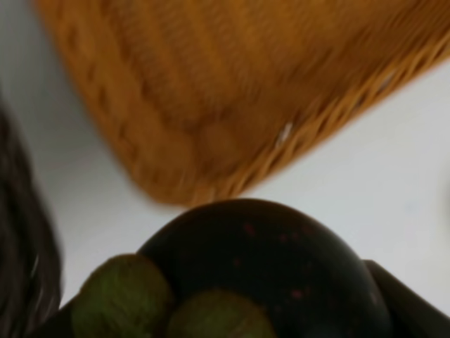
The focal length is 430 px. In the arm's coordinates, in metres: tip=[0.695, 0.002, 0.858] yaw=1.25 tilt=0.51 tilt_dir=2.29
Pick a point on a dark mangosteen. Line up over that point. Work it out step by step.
Dark mangosteen: at (271, 264)
Spot straight below the gripper: (240, 275)
Offset right in the picture ≈ -0.007 m (measured parallel to the ground, though from here the point appears right of the landing spot)
Offset up in the picture ≈ 0.010 m
Picture right, in the arm's axes = (cos(yaw), sin(yaw)) = (cos(1.25), sin(1.25)) = (0.315, 0.949)
Picture up, in the arm's axes = (-sin(yaw), cos(yaw)) = (-0.949, 0.315)
Move = offset right × picture right + offset up × picture up = -0.007 × (0.315, 0.949) + 0.010 × (-0.949, 0.315) = (-0.012, -0.003) m
Target = tip + move = (0.695, 0.002) + (-0.012, -0.003) = (0.683, -0.001) m
Length of the move = √((-0.012)² + (-0.003)²) = 0.012 m
Lined up already (within 0.02 m)? 0.012 < 0.02, so yes
